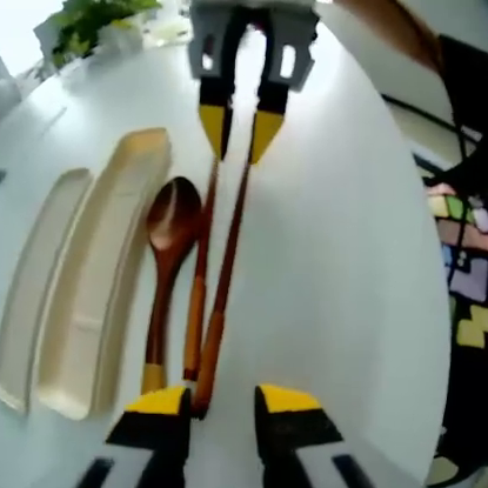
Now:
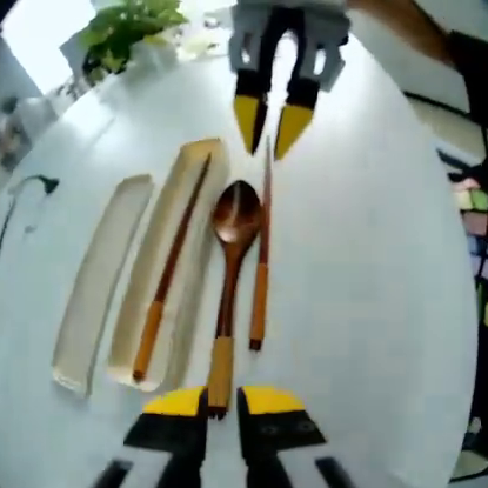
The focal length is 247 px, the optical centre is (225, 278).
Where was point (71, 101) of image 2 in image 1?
[36, 85]
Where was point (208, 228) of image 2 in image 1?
[141, 231]
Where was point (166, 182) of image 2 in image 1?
[101, 176]
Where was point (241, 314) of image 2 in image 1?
[173, 332]
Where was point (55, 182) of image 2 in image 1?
[3, 174]
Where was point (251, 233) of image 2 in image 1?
[188, 240]
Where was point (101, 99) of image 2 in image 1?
[62, 84]
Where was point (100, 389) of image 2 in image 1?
[36, 408]
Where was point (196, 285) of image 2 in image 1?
[125, 296]
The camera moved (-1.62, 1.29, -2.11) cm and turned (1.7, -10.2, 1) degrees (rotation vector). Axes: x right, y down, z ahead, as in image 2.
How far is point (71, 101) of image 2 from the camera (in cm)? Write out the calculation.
Same point in image 1: (36, 85)
Lens distortion: too large to triangulate
Estimated depth ≈ 184.0 cm
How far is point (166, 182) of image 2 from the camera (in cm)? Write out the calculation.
Same point in image 1: (101, 176)
Lens distortion: too large to triangulate
Estimated depth ≈ 22.1 cm
